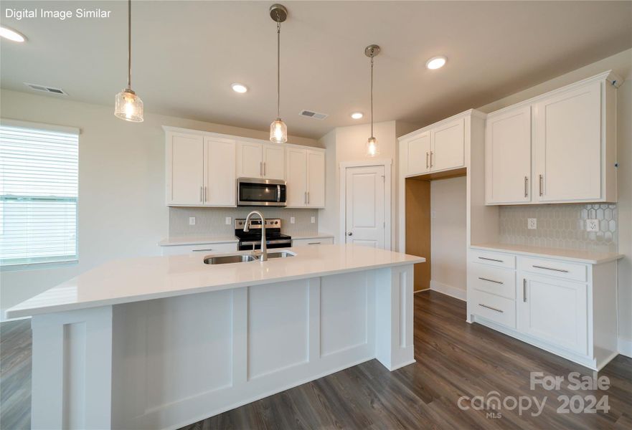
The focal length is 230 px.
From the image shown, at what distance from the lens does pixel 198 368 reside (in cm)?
144

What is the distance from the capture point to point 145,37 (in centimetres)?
191

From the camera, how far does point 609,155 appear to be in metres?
2.01

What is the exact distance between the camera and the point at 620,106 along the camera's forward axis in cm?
208

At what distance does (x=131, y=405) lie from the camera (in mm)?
1283

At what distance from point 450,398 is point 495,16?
2724 mm

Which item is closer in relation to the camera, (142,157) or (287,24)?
(287,24)

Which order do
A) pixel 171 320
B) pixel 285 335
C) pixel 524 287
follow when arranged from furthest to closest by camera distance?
pixel 524 287, pixel 285 335, pixel 171 320

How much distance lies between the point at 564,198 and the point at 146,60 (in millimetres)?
4109

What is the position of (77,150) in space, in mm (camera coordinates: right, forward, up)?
(-3086, 3025, 829)

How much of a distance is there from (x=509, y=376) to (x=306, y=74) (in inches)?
127

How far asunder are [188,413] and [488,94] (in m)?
4.14

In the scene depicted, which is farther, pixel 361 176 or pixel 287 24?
pixel 361 176

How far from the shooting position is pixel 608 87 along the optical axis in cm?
199

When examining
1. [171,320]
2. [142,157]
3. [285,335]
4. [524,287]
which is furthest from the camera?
[142,157]

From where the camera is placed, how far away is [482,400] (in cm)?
158

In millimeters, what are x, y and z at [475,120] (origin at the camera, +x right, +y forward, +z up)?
(1825, 2684, 1089)

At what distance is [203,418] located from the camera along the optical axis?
56.8 inches

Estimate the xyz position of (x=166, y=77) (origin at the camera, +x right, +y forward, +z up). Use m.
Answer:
(-1.58, 2.47, 1.46)

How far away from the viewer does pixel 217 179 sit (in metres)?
3.43

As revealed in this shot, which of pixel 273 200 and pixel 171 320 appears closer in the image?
pixel 171 320

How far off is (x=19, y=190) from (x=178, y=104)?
208 centimetres

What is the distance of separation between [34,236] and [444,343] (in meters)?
4.80
